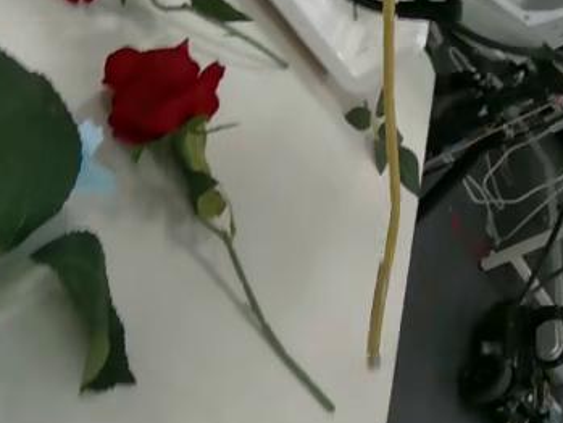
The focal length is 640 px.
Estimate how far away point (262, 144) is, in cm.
58.2
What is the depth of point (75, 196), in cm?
39.2
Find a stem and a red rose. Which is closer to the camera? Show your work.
Stem: pixel (226, 239), depth ≈ 46.3 cm
Red rose: pixel (155, 92), depth ≈ 41.7 cm
Compare the depths: 41.7 < 46.3
Closer: red rose
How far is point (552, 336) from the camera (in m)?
2.510
